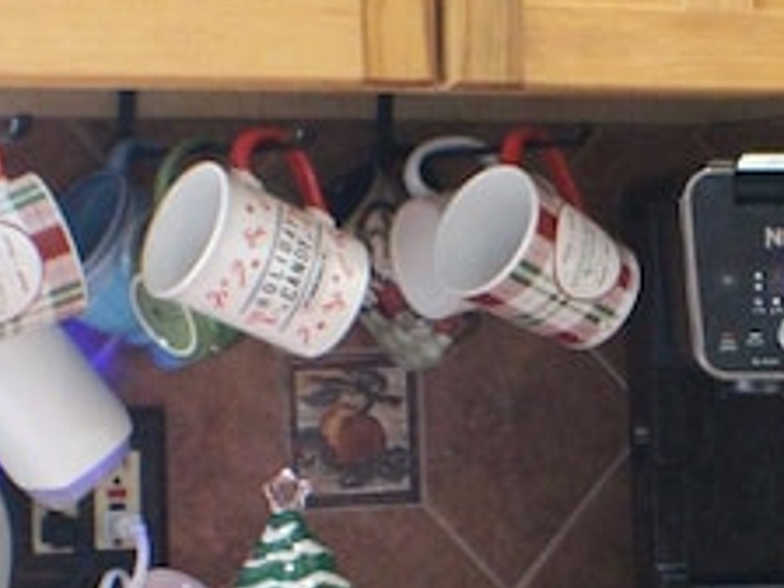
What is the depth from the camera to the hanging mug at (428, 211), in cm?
233.2
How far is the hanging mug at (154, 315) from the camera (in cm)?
225.0
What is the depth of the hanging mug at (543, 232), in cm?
228.7
